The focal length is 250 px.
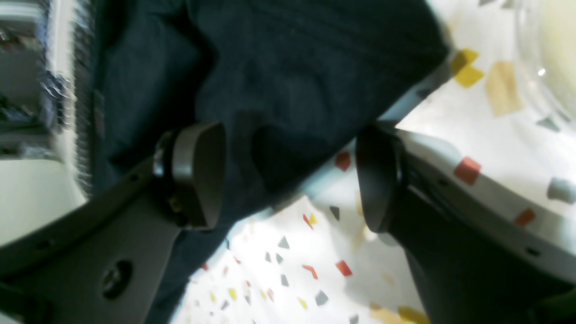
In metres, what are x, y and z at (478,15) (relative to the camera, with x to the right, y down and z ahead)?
(0.063, -0.048, 0.080)

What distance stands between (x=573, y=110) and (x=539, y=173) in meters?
0.019

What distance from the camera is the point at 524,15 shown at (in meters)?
0.072

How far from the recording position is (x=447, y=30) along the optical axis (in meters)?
0.085

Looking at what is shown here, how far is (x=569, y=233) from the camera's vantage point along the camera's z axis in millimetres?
70

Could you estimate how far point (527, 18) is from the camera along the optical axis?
7.2 centimetres

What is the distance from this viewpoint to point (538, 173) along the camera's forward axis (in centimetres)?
7.4

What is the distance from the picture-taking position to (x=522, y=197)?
7.7 cm

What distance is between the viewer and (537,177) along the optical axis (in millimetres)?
74

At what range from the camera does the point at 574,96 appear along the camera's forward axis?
6.6 cm

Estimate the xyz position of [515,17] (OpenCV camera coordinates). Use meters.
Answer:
(0.070, -0.044, 0.074)

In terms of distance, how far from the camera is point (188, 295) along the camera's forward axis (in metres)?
0.245

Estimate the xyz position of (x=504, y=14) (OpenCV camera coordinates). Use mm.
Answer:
(68, -46, 76)
